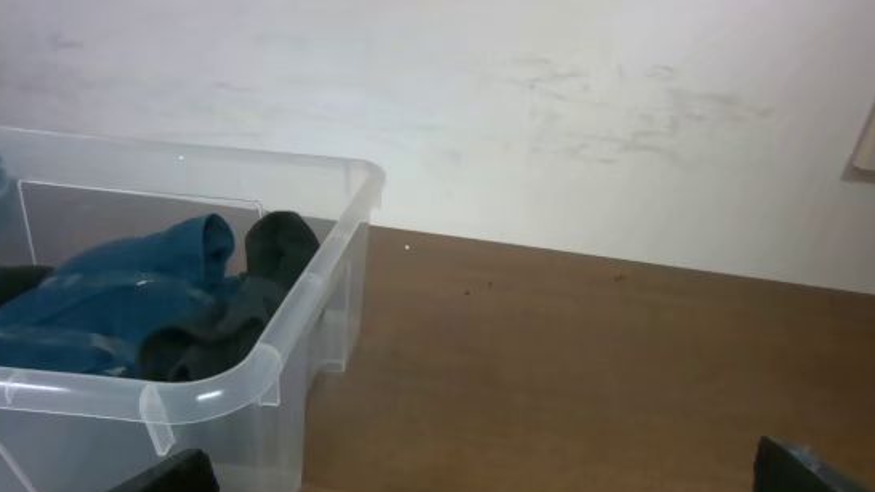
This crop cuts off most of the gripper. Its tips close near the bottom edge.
<question>fingers to the container at (60, 431) how far
Measure in centimeters.</question>
<answer>16.8 cm</answer>
<question>Where is the black garment at (199, 346) left-right relative to the gripper fingers, and how far, in centimeters?</question>
<answer>Left 12.5 cm</answer>
<question>Along the approach vector, what's the offset from the TCP to the blue garment at (74, 326), in centimeters?</question>
<answer>19.2 cm</answer>
<question>What left-right shift would put the TCP in line with the blue garment at (74, 326), in centimeters?</question>
<answer>Left 22.9 cm</answer>
<question>Ignoring left-right and up-down, how far ahead of the fingers along the gripper's axis is the black garment at (199, 346), in centimeters?</question>
<answer>13.6 cm</answer>
